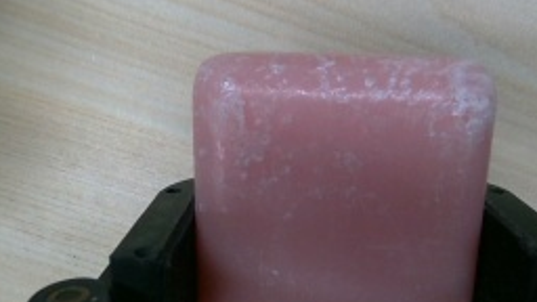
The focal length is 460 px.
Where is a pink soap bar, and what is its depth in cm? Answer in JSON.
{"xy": [342, 143], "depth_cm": 7.3}
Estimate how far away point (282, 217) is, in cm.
7.7
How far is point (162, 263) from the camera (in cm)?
7.0
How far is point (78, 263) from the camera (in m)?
0.15
